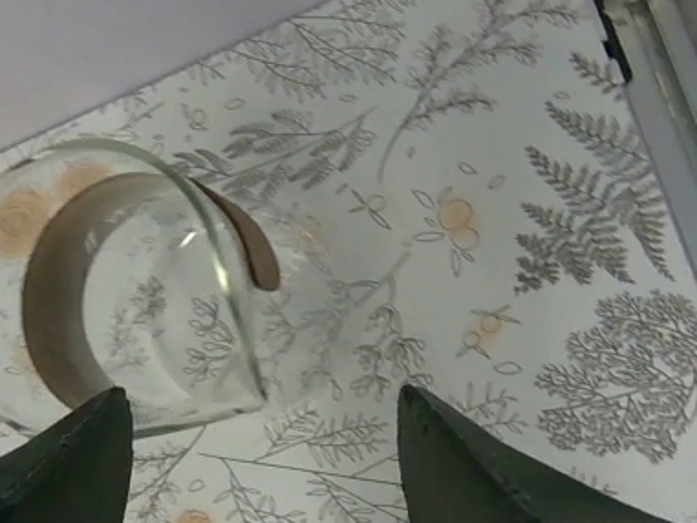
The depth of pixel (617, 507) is 8.6 cm.
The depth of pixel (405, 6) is 29.3 cm.
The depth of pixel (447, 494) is 10.7 cm.
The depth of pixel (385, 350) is 28.0 cm.
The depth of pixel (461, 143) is 28.4 cm.
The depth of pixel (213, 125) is 30.1 cm.
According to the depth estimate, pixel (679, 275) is 26.7 cm from the camera.
